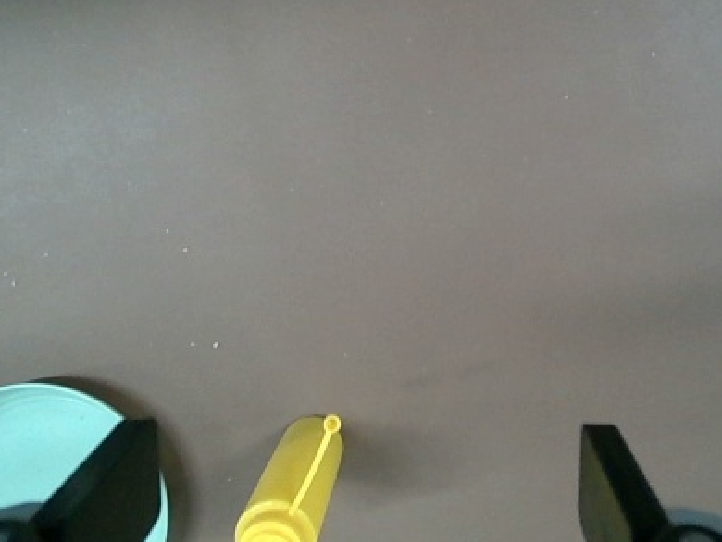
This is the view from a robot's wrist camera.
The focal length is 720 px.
The z-distance from the camera to the yellow plastic squeeze bottle near (278, 528) is 0.405 m.
To grasp the yellow plastic squeeze bottle near (278, 528), the jaws have to slide left.
In this camera frame, the fingers aim at the yellow plastic squeeze bottle near (278, 528) once they move down.
